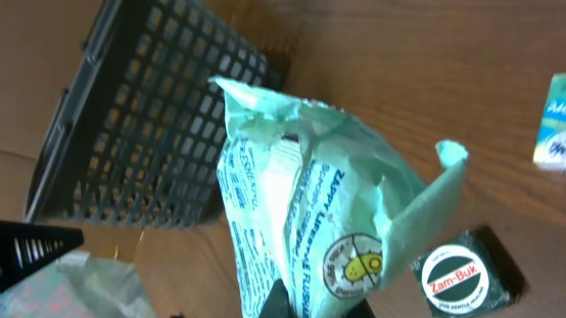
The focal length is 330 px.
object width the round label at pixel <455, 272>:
54 millimetres
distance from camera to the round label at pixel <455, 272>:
279 millimetres
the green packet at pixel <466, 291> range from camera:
268 millimetres
